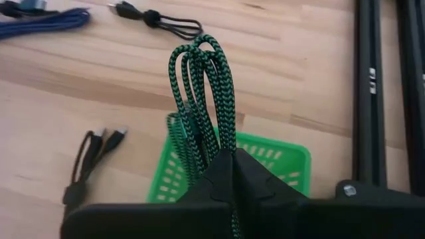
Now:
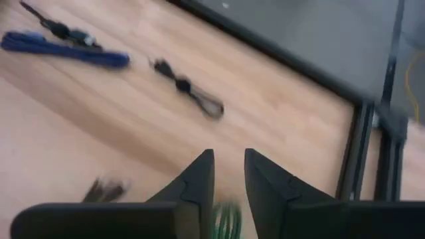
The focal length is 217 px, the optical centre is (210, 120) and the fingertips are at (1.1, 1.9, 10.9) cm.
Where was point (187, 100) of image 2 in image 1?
[162, 33]
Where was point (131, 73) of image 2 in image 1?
[98, 27]
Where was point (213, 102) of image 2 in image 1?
[190, 27]
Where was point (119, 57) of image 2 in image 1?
[76, 14]
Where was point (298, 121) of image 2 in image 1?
[290, 16]
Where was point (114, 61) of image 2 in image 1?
[76, 21]
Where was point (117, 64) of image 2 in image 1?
[80, 23]
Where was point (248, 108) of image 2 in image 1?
[229, 20]
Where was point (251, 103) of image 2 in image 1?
[231, 15]
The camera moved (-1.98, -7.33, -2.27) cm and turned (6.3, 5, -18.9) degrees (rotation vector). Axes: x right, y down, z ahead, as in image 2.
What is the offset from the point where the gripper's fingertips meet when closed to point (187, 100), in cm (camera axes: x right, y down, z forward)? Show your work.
Match in image 1: (162, 33)
Lens distortion: small
With the camera's turn undone = (162, 33) rotated by (-6.3, -5, 18.9) degrees = (171, 45)
Disparity in y = 45 − 100 = -55 px
Pixels from centre = 45 − 120 = -75 px
Depth = (focal length × move down − pixels from centre × move ahead) / disparity = (217 × (-7.33) − (-75) × (-2.27)) / (-55) = (-1590.61 − 170.25) / (-55) = -1760.86 / (-55) = 32.0 cm
Right of the camera = (x − centre x) × depth / focal length = (187 − 210) × 32.0 / 217 = -3.4 cm
Down from the camera = (y − centre y) × depth / focal length = (100 − 120) × 32.0 / 217 = -2.9 cm
From the fingertips = (right, down, depth) − fingertips = (-3.4, -2.9, 32.0) − (1.1, 1.9, 10.9) = (-4.5, -4.8, 21.1) cm
Between the fingers? no
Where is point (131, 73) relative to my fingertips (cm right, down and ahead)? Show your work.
Match in image 1: (98, 27)
Lens distortion: small
With the camera's turn undone = (98, 27) rotated by (-6.3, -5, 18.9) degrees = (112, 17)
Disparity in y = 17 − 73 = -56 px
Pixels from centre = 17 − 120 = -103 px
Depth = (focal length × move down − pixels from centre × move ahead) / disparity = (217 × (-7.33) − (-103) × (-2.27)) / (-56) = (-1590.61 − 233.81) / (-56) = -1824.42 / (-56) = 32.6 cm
Right of the camera ≈ -12.0 cm
Down from the camera ≈ -7.1 cm
From the fingertips = (right, down, depth) − fingertips = (-12.0, -7.1, 32.6) − (1.1, 1.9, 10.9) = (-13.1, -9.0, 21.7) cm
Between the fingers? no
